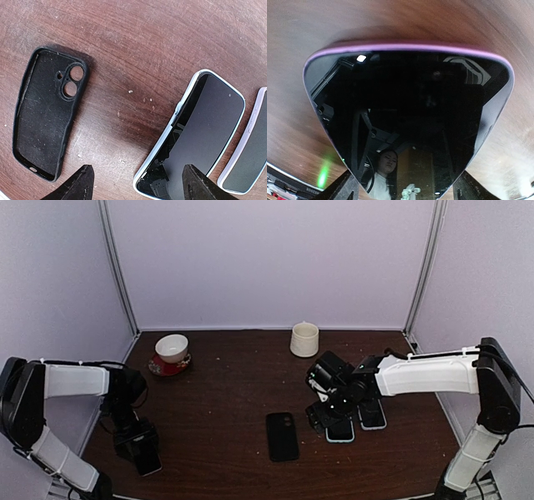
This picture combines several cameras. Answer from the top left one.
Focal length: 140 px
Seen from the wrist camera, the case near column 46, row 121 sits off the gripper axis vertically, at 10 mm up.
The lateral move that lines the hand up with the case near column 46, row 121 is 102 mm left.
